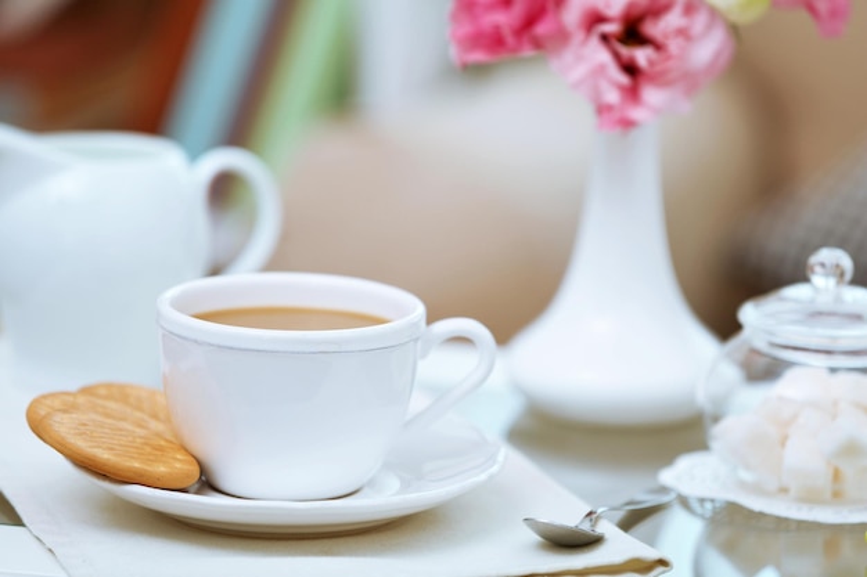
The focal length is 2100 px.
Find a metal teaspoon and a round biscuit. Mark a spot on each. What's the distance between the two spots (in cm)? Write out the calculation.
Metal teaspoon: pixel (593, 516), depth ≈ 73.0 cm
Round biscuit: pixel (119, 450), depth ≈ 71.0 cm
Gap in the image plane ≈ 16.4 cm
Depth gap = 73.0 - 71.0 = 2.0 cm
Total distance = sqrt(gap in the image plane^2 + depth gap^2) = sqrt(16.4^2 + 2.0^2) = 16.5 cm
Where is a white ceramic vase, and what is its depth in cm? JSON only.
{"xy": [615, 307], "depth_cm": 90.9}
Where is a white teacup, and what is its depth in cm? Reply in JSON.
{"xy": [299, 381], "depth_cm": 70.4}
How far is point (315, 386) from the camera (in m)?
0.706
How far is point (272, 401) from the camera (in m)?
0.706
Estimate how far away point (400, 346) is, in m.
0.724
